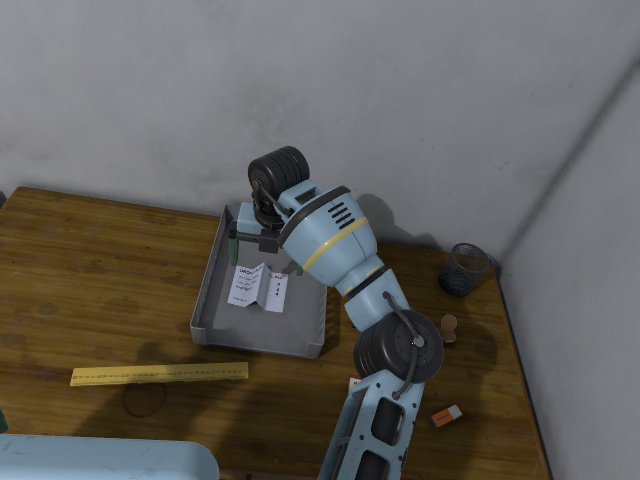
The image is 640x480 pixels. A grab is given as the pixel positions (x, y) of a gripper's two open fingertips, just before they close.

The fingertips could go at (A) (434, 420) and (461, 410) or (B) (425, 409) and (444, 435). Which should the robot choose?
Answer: B

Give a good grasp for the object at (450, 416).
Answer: [[439, 405], [454, 427]]

